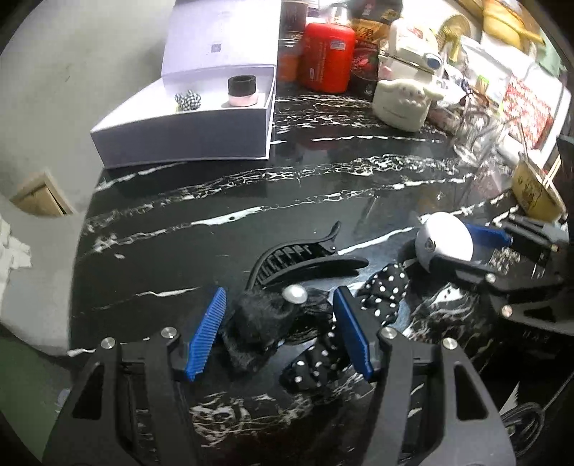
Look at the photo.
(1) The furry pearl clip at x=258, y=319 is less than 5 centimeters from camera, true? Yes or no?
Solution: no
(2) Give me the direct distance from the furry pearl clip at x=258, y=319 to the surface at x=258, y=99.
Solution: I get 33.3 centimeters.
(3) Estimate depth: the surface at x=404, y=329.
Solution: Roughly 12.1 centimeters from the viewpoint.
(4) Kindly provide the distance between the surface at x=338, y=190 and the surface at x=267, y=86.
Solution: It comes to 27.3 centimeters.
(5) What's the range from the camera to the surface at x=365, y=208?
Solution: Somewhere near 18.7 centimeters.
(6) Measure how far the surface at x=365, y=208 and the surface at x=139, y=391 are from each other.
Solution: Around 22.5 centimeters.
(7) Find the distance between the surface at x=139, y=391 and the camera.
Solution: 8.7 centimeters or so.
